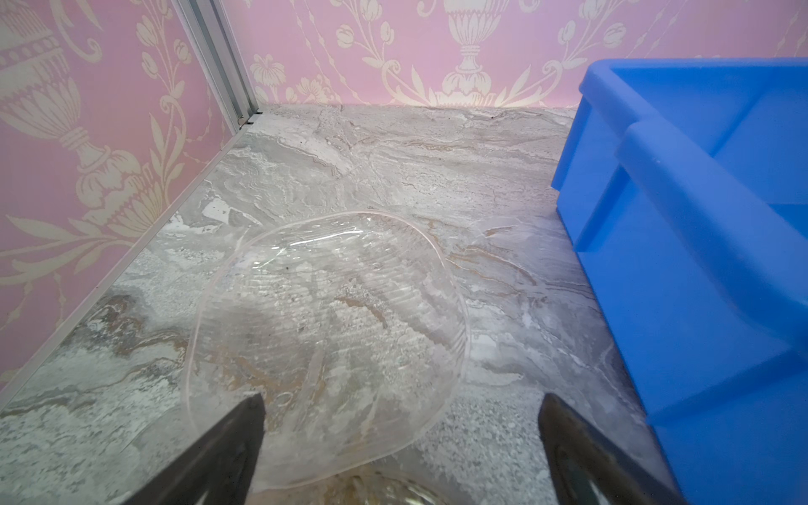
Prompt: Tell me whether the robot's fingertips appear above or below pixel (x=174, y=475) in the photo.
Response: above

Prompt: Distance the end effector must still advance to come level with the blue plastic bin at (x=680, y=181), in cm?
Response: 3.5

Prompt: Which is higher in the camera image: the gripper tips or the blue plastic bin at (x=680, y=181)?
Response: the blue plastic bin at (x=680, y=181)

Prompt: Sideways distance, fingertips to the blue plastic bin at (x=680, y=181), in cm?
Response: right by 9.7

